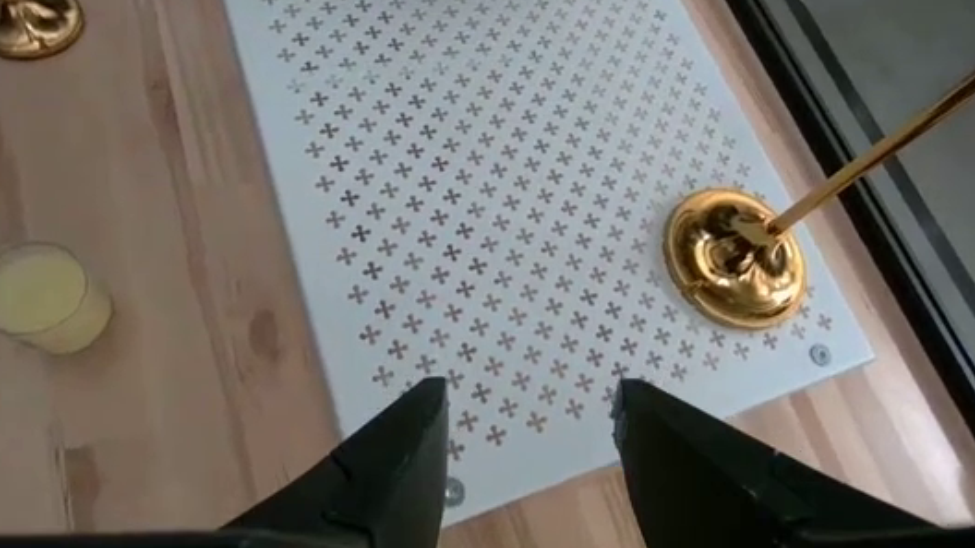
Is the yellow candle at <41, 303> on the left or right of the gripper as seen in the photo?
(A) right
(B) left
B
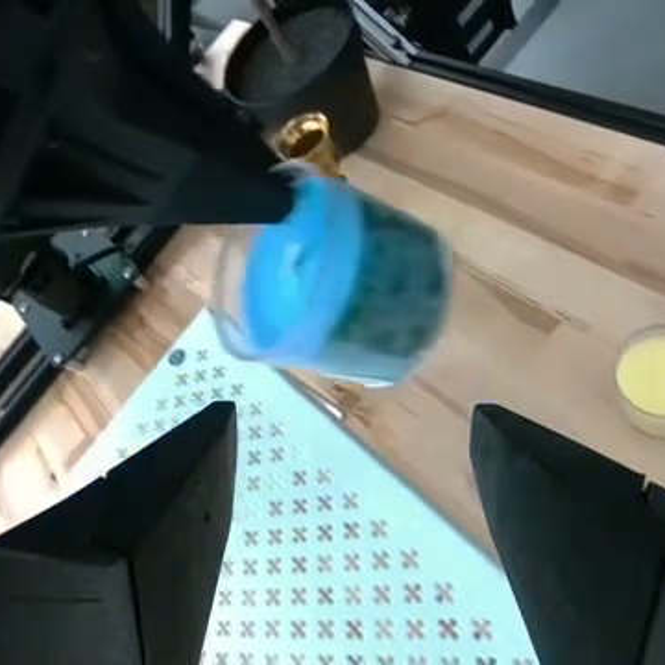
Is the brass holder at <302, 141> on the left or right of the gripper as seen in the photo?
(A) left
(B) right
A
